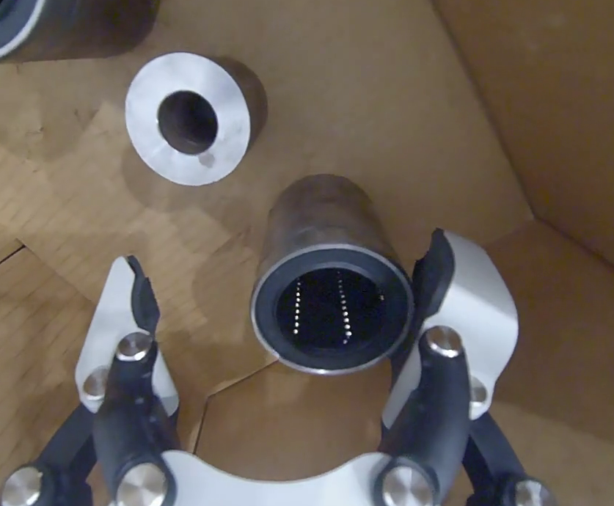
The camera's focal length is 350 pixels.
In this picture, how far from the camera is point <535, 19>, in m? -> Depth: 0.084 m.
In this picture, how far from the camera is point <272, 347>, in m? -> Depth: 0.117 m.
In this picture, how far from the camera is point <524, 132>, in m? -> Depth: 0.128 m.
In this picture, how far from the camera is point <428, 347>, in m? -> Depth: 0.083 m.
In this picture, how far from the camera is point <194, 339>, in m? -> Depth: 0.203 m.
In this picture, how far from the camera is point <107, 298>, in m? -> Depth: 0.097 m.
